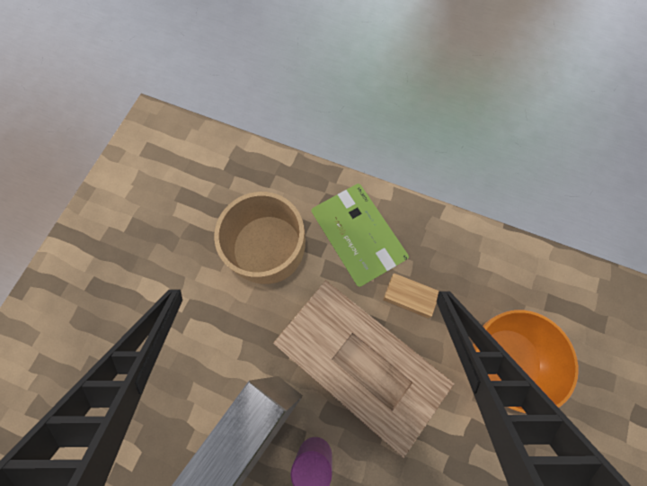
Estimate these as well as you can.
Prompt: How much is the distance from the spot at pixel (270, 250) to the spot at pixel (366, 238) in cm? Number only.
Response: 8.7

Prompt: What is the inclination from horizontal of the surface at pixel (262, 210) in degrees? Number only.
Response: 84

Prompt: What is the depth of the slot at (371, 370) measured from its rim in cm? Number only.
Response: 0.8

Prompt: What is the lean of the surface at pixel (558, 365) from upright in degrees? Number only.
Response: 23

